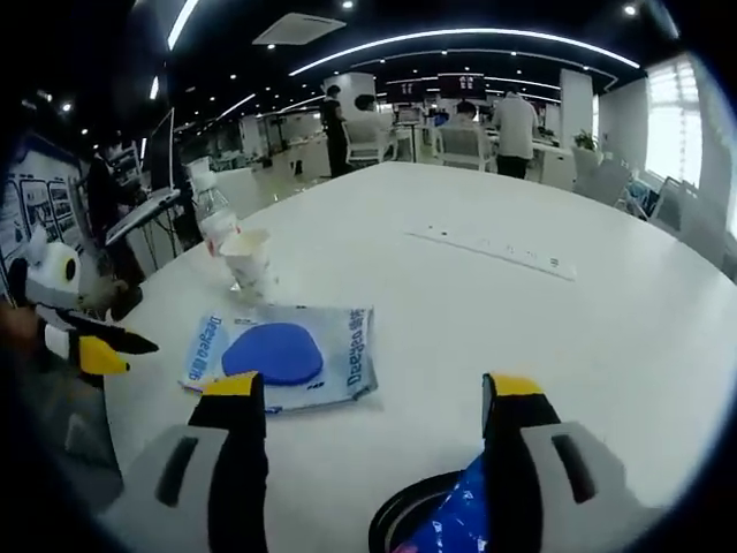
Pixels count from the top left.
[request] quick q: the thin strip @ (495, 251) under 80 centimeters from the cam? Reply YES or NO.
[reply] YES
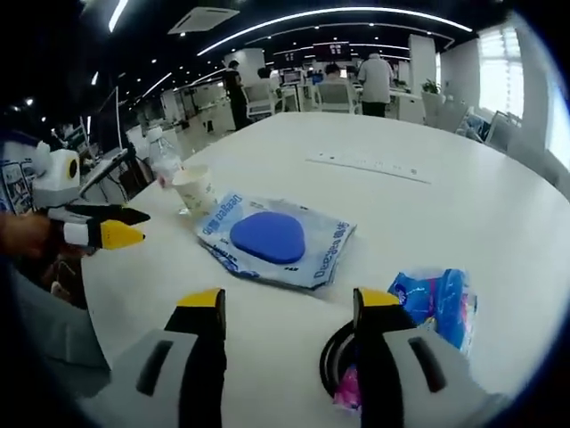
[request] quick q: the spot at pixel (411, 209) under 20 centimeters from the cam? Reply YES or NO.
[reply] NO
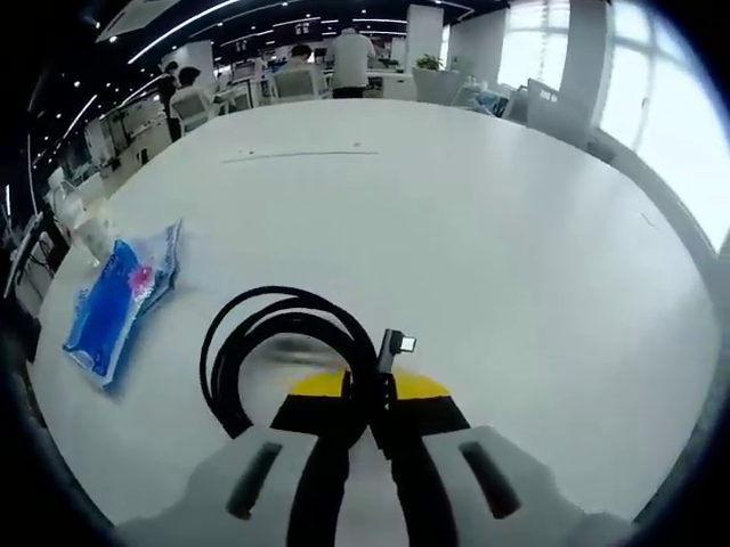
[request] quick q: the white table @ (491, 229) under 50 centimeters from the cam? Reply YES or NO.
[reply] YES
